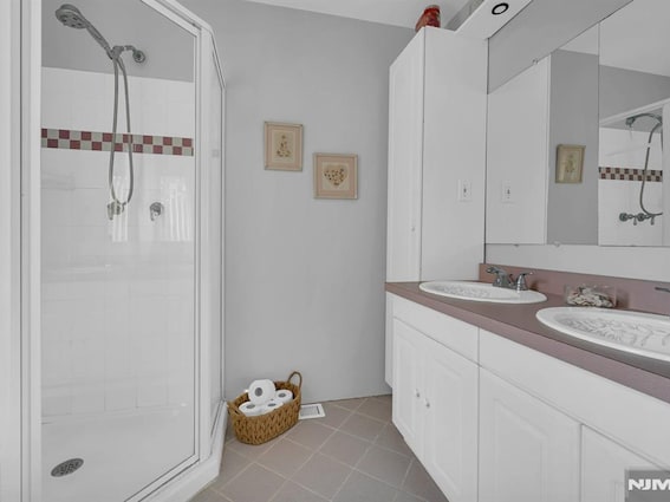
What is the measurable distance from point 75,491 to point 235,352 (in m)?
0.90

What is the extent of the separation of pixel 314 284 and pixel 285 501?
3.66 ft

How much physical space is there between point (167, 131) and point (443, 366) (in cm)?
176

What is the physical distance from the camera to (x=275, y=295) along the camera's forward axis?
1.96 meters

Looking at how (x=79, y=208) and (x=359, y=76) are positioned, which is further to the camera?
(x=359, y=76)

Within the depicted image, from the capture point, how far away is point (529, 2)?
147 centimetres

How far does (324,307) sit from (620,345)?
1.55 meters

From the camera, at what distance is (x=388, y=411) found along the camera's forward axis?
1957 mm

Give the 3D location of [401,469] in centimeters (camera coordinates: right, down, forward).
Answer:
(31, 103, 146)

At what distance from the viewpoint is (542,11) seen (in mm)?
1417

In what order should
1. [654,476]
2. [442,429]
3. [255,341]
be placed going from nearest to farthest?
[654,476] < [442,429] < [255,341]

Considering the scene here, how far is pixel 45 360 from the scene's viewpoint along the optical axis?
1.26m

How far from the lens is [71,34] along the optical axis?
4.33 feet

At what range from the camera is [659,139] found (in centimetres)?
102

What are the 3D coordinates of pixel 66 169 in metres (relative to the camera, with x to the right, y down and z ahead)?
(-1.36, -0.41, 1.49)

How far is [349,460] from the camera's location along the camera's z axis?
1.51 meters

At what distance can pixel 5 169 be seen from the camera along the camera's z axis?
73 centimetres

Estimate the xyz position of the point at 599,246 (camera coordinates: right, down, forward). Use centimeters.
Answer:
(98, -2, 119)

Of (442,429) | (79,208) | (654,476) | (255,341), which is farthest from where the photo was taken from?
(255,341)

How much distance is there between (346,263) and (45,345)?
62.2 inches

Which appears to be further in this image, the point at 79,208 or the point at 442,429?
the point at 79,208

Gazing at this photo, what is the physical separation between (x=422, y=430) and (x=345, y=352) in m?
0.84

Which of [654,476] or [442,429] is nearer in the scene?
[654,476]
